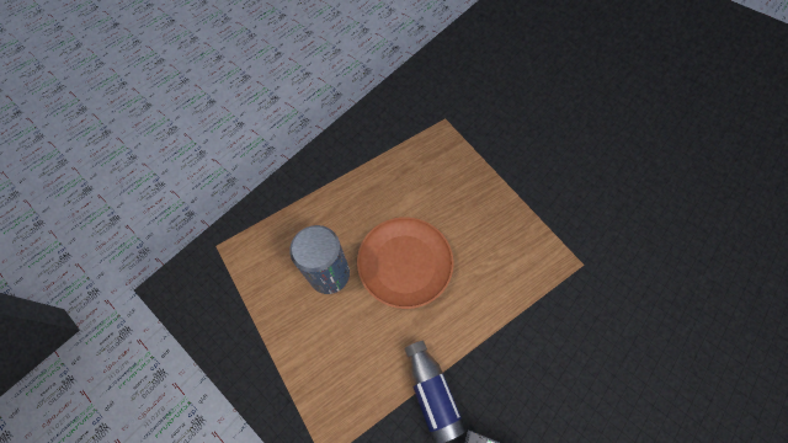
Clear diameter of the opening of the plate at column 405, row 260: 5.8 inches
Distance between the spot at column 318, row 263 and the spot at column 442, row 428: 10.2 inches
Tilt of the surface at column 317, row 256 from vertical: 90°
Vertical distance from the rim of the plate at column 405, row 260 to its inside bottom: 0.6 inches
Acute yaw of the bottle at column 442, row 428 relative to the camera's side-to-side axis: 69°
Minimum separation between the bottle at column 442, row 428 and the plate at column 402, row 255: 1.9 inches
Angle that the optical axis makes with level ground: 65°
